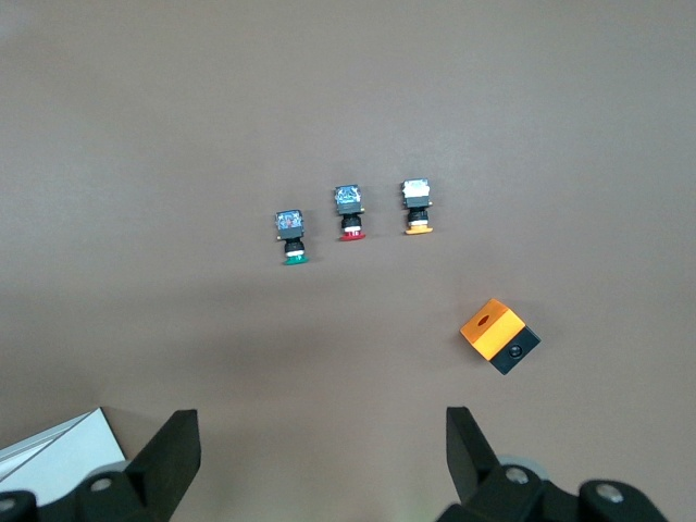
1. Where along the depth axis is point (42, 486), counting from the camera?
527 mm
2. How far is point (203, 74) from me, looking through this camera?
606 mm
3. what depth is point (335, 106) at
608 mm
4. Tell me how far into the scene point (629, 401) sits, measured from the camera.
657 mm
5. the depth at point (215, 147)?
620 mm
